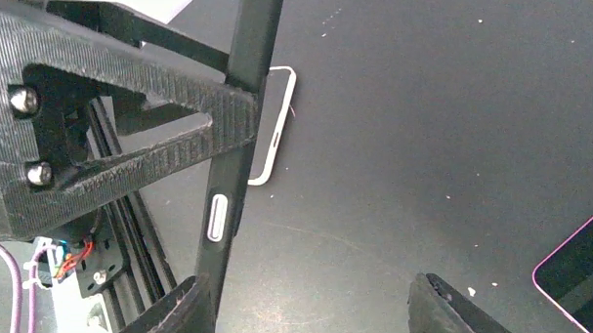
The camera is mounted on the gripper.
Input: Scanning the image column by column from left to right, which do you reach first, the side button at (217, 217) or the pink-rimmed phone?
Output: The side button.
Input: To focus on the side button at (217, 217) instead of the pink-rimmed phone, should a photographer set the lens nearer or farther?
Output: Nearer.
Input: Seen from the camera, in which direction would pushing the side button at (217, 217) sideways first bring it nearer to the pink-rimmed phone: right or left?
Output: Right.
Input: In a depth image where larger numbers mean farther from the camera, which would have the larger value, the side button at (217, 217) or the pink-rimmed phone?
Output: The pink-rimmed phone.
